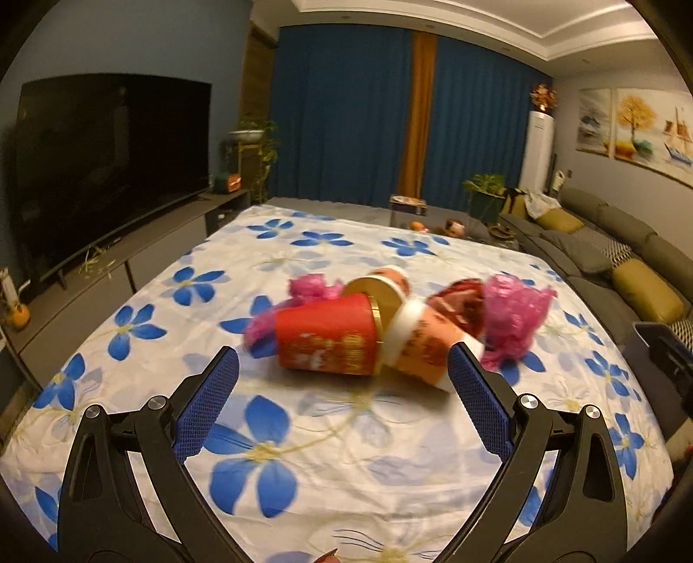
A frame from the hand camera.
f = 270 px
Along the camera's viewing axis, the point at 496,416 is 6 centimeters out.
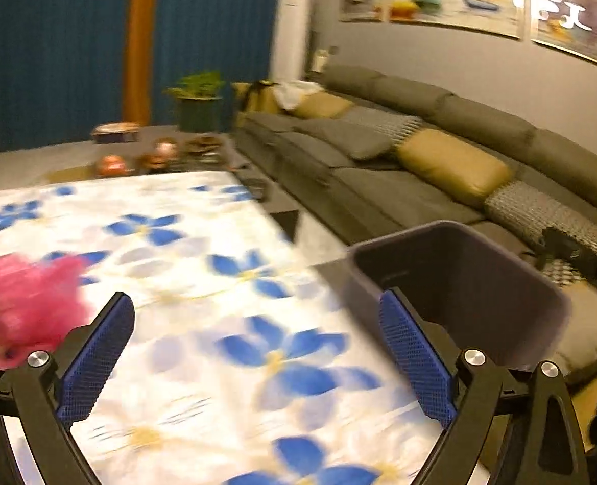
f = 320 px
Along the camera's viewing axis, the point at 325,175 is 156 centimeters out.
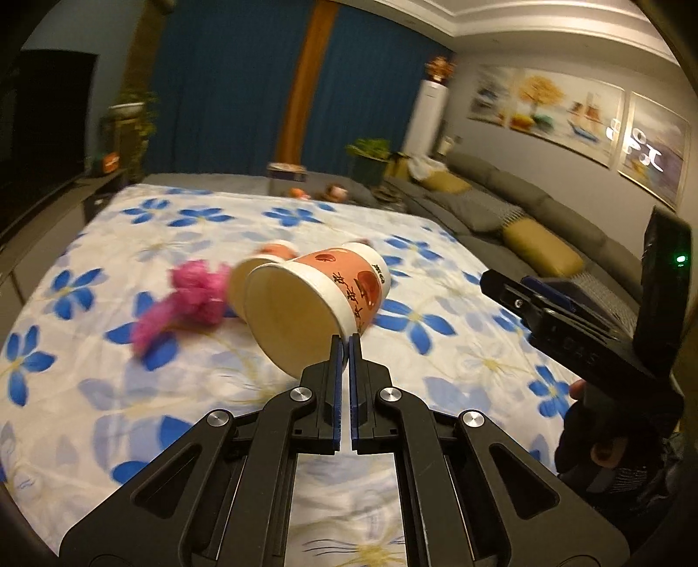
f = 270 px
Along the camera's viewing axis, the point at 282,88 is 236 centimeters out.
